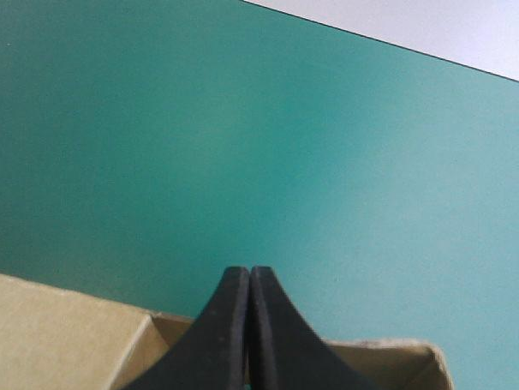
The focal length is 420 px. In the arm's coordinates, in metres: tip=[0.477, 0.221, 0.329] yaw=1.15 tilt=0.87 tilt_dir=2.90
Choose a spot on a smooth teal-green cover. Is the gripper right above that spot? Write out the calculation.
Smooth teal-green cover: pixel (162, 143)
Spot straight below the gripper: (304, 372)
Offset right in the image: about -0.136 m
Offset up in the image: about 0.218 m
Image right, in the arm's axes = (cos(yaw), sin(yaw)) = (cos(1.15), sin(1.15)) = (0.408, 0.913)
Image up, in the arm's axes = (-sin(yaw), cos(yaw)) = (-0.913, 0.408)
Move = offset right * image right + offset up * image up = -0.136 * (0.408, 0.913) + 0.218 * (-0.913, 0.408) = (-0.255, -0.035) m
Goal = tip + move = (0.477, 0.221) + (-0.255, -0.035) = (0.222, 0.186) m
Distance to move = sqrt((-0.255)^2 + (-0.035)^2) = 0.257 m
Lined up (within 0.02 m)? 0.257 >= 0.02, so no
